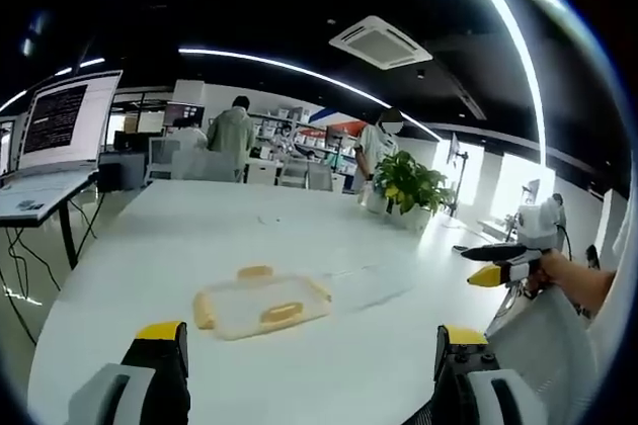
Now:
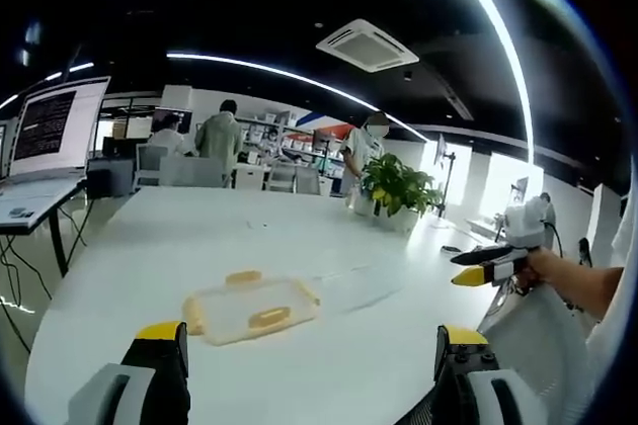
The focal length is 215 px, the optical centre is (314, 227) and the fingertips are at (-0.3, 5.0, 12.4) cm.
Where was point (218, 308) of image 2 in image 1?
[229, 304]
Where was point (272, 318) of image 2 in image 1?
[284, 313]
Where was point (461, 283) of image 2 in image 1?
[477, 283]
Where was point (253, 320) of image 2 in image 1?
[265, 315]
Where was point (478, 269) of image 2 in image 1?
[495, 269]
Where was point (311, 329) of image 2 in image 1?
[322, 326]
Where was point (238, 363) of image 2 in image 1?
[248, 359]
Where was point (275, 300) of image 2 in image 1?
[287, 296]
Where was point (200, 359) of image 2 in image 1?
[203, 358]
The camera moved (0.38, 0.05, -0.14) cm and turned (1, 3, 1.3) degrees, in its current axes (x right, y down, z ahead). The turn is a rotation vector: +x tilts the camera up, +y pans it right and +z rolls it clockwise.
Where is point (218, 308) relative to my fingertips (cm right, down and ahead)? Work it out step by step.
In image 1: (229, 304)
Lens distortion: too large to triangulate
Depth by eye: about 27.1 cm
Right of the camera: about -13.8 cm
Down from the camera: about 11.8 cm
Offset = (right, down, depth) - fingertips = (-13.8, 11.8, 27.1) - (-0.3, 5.0, 12.4) = (-13.5, 6.8, 14.7) cm
Is that point where the fingertips would close? no
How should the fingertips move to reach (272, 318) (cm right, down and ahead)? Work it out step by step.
In image 1: (284, 313)
Lens distortion: small
With the camera's turn undone = (284, 313) rotated by (-1, -3, -1.3) degrees = (274, 319)
Shift in x = 274 - 272 = 2 px, too small to triangulate
Depth by eye: about 25.3 cm
Right of the camera: about -5.2 cm
Down from the camera: about 11.6 cm
Offset = (right, down, depth) - fingertips = (-5.2, 11.6, 25.3) - (-0.3, 5.0, 12.4) = (-4.9, 6.6, 12.9) cm
Is that point where the fingertips would close? no
